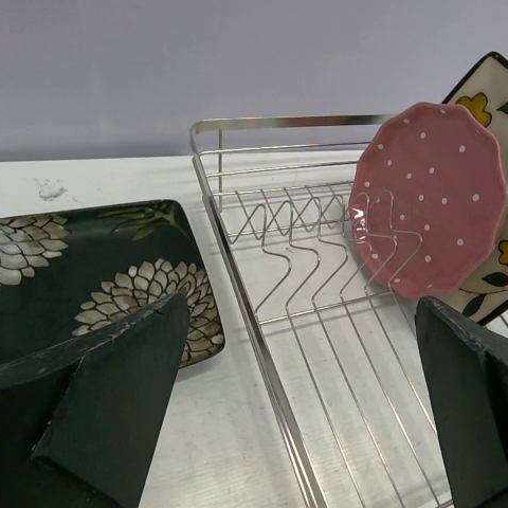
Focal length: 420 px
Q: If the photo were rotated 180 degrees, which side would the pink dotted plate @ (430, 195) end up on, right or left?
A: Left.
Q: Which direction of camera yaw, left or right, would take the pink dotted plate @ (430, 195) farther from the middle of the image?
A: Left.
